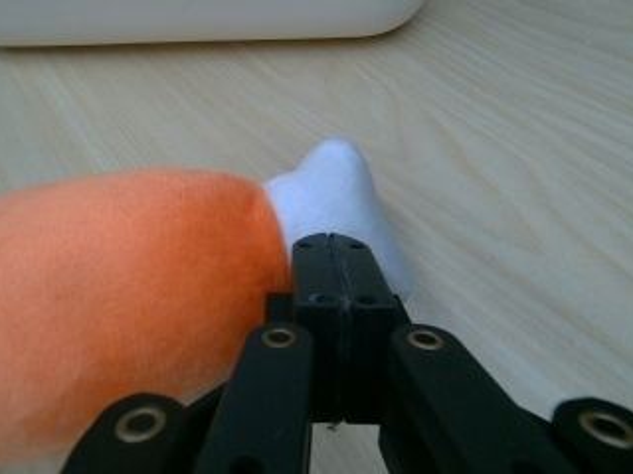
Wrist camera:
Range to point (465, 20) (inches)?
8.6 inches
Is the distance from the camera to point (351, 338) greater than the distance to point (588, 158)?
Nope
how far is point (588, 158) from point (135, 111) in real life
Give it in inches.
7.4 inches
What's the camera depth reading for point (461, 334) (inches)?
5.2 inches
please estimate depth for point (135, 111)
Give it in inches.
7.5 inches
